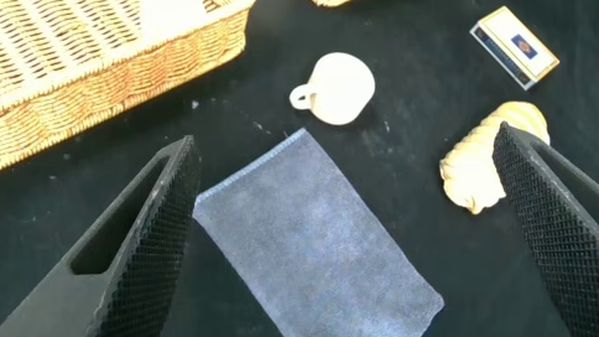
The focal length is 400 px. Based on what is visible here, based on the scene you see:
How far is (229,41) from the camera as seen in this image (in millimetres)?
341

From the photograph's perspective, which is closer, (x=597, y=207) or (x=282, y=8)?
(x=597, y=207)

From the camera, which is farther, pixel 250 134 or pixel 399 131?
pixel 399 131

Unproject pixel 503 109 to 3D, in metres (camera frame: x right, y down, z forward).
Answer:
(0.206, -0.060, 0.394)

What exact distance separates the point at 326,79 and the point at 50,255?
235 millimetres

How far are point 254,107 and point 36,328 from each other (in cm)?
29.1

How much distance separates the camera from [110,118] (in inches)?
12.18

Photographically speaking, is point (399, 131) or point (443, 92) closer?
point (399, 131)

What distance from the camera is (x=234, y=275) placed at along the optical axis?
0.945 feet

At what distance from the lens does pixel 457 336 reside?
12.12 inches

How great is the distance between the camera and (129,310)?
0.251 feet

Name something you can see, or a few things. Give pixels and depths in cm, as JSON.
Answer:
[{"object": "grey towel", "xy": [316, 250], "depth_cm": 30.0}]

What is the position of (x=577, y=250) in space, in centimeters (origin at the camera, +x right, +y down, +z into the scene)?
(6.4, 1.9, 8.9)

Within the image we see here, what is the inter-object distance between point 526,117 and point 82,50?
403mm

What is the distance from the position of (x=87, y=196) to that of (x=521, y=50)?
1.542 feet

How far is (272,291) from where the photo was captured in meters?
0.283

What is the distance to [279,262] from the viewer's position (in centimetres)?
29.0

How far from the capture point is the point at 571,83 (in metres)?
0.475
